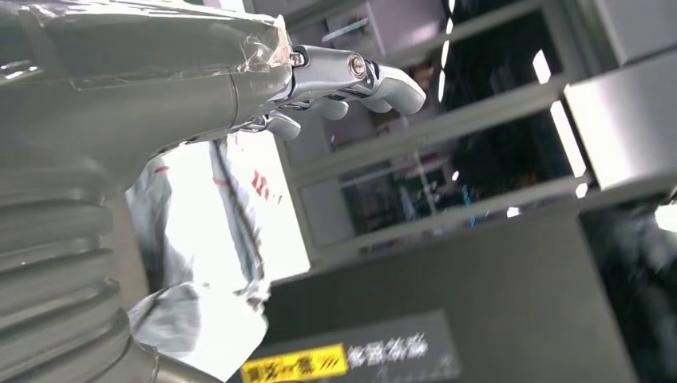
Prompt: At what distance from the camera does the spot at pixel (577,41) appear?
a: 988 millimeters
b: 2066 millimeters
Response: b

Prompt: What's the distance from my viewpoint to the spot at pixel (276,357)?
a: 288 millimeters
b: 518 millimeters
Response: a

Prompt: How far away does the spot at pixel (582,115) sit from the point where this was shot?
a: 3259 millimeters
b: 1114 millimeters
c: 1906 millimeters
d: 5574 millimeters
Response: c

